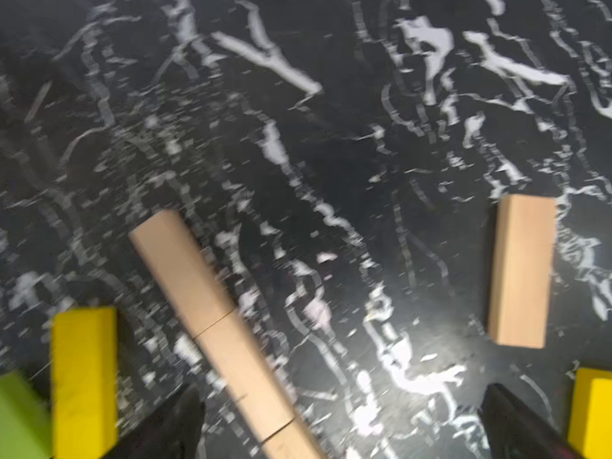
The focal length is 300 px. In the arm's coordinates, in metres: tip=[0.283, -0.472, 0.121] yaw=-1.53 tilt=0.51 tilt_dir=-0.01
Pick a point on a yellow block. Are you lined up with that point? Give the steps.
Yellow block: at (83, 345)
Spot straight below the gripper: (343, 320)
Error right in the image ≈ -0.167 m
Error up in the image ≈ -0.011 m
Image right, in the arm's axes = (cos(yaw), sin(yaw)) = (cos(-1.53), sin(-1.53)) = (0.041, -0.999)
Image up, in the arm's axes = (-sin(yaw), cos(yaw)) = (0.999, 0.041)
Move = error right × image right + error up × image up = -0.167 × (0.041, -0.999) + (-0.011) × (0.999, 0.041) = (-0.018, 0.166) m
Goal = tip + move = (0.283, -0.472) + (-0.018, 0.166) = (0.265, -0.306) m
Distance to move = √((-0.018)² + 0.166²) = 0.167 m
Lined up (within 0.02 m)? 0.167 ≥ 0.02, so no
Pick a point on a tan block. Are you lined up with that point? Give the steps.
Tan block: at (165, 244)
Spot straight below the gripper: (343, 320)
Error right in the image ≈ -0.113 m
Error up in the image ≈ 0.050 m
Image right, in the arm's axes = (cos(yaw), sin(yaw)) = (cos(-1.53), sin(-1.53)) = (0.041, -0.999)
Image up, in the arm's axes = (-sin(yaw), cos(yaw)) = (0.999, 0.041)
Move = error right × image right + error up × image up = -0.113 × (0.041, -0.999) + 0.050 × (0.999, 0.041) = (0.045, 0.115) m
Goal = tip + move = (0.283, -0.472) + (0.045, 0.115) = (0.328, -0.357) m
Distance to move = √(0.045² + 0.115²) = 0.123 m
Lined up (within 0.02 m)? 0.123 ≥ 0.02, so no
